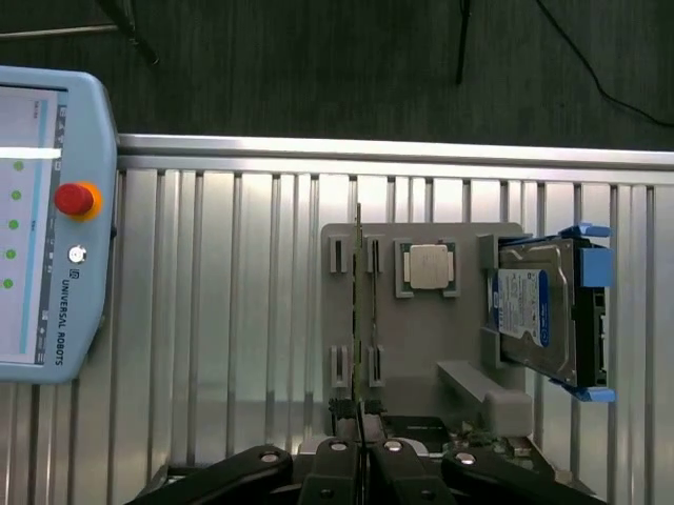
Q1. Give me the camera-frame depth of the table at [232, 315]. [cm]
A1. 42cm

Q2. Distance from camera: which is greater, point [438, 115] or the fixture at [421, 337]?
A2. point [438, 115]

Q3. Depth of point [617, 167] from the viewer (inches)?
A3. 18in

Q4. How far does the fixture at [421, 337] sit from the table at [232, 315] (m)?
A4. 0.19m

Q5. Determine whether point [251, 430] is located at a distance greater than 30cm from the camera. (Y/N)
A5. Y

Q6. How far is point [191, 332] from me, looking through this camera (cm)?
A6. 42cm

